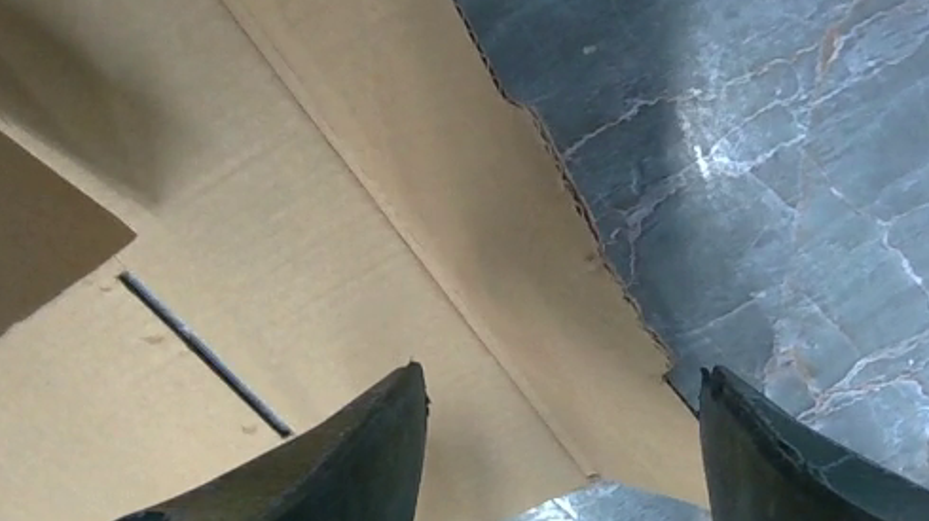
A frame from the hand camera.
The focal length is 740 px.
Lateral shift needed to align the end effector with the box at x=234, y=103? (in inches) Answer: 2.7 in to the left.
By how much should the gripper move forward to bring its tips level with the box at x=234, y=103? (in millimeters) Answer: Approx. 48 mm.
